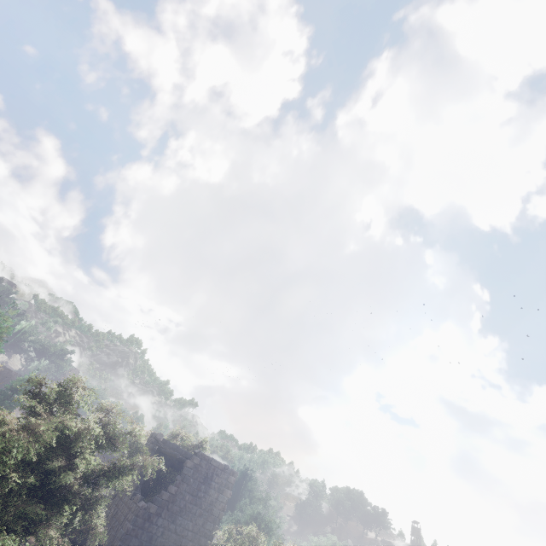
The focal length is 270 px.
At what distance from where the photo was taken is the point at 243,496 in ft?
136

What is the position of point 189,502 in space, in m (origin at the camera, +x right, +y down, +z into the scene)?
(-5.78, 15.92, 18.97)

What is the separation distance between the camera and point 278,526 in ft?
92.4

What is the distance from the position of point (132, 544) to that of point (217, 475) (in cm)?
611

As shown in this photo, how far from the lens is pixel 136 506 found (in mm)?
17609

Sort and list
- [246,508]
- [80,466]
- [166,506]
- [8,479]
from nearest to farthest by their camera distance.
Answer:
[8,479] → [80,466] → [166,506] → [246,508]

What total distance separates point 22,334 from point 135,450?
226ft

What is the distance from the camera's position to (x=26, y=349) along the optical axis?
69375mm

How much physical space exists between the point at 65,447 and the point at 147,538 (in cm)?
1214

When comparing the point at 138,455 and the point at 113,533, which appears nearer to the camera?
the point at 138,455

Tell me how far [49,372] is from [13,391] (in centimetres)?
4023

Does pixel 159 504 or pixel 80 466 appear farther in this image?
pixel 159 504

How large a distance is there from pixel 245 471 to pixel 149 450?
1119 inches

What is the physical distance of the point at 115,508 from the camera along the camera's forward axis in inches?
773

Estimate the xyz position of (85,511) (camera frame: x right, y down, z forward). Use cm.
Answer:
(-842, 1072, 1227)

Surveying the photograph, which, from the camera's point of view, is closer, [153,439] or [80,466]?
[80,466]

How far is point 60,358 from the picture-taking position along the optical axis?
7675cm

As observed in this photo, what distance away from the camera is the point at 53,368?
211 ft

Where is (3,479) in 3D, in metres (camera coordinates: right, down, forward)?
(-7.99, 6.11, 8.10)

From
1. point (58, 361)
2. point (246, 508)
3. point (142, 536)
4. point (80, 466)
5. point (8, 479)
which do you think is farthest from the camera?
point (58, 361)

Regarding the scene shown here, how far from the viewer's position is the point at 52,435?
8.55 meters

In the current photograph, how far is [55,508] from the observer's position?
33.2 feet

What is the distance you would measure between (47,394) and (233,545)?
1339 centimetres
